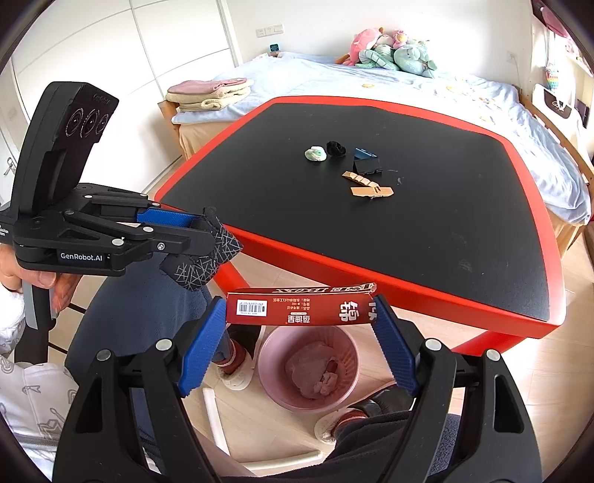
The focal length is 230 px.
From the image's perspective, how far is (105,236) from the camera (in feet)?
0.300

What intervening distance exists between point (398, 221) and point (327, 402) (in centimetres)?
38.4

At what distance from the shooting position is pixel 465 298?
183mm

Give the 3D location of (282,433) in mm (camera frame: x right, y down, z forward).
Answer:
(-39, 531, 465)

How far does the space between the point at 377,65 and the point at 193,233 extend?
1491 millimetres

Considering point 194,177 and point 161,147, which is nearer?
point 194,177

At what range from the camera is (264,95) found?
2.820 ft

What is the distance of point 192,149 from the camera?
1038mm

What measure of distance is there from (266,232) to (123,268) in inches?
7.68

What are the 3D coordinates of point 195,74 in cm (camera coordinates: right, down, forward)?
(-79.4, -130.4, 131.0)

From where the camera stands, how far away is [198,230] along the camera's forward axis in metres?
0.146

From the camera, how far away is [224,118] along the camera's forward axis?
79.1 cm

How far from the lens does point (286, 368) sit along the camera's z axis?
555 mm

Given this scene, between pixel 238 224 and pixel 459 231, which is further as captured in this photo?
pixel 238 224

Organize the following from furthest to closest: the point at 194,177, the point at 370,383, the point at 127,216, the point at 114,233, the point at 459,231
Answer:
1. the point at 370,383
2. the point at 194,177
3. the point at 459,231
4. the point at 127,216
5. the point at 114,233

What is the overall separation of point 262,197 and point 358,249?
159mm

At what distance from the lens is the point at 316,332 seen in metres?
0.527

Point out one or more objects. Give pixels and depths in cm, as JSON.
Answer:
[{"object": "red box", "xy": [297, 307], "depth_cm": 11.1}]
